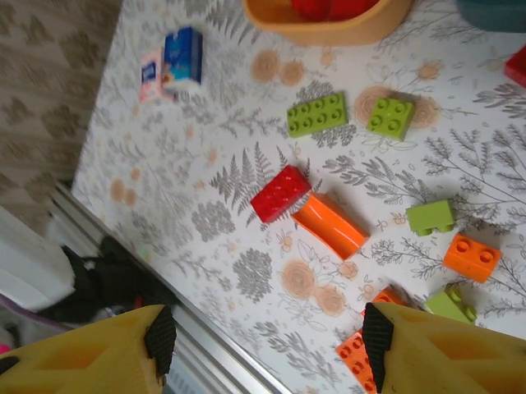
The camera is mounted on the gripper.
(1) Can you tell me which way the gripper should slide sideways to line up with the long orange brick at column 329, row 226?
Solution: right
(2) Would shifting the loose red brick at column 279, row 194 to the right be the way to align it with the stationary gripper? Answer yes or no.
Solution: no
